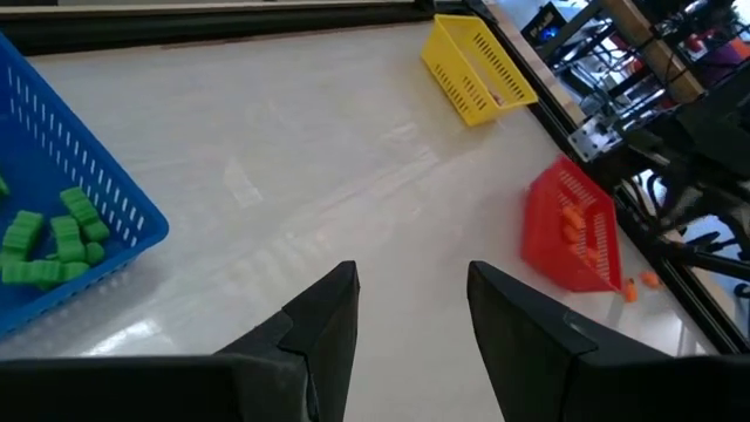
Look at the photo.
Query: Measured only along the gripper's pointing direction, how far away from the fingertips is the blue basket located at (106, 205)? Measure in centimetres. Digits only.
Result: 11
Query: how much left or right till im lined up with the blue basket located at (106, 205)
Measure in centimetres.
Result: 17 to the left
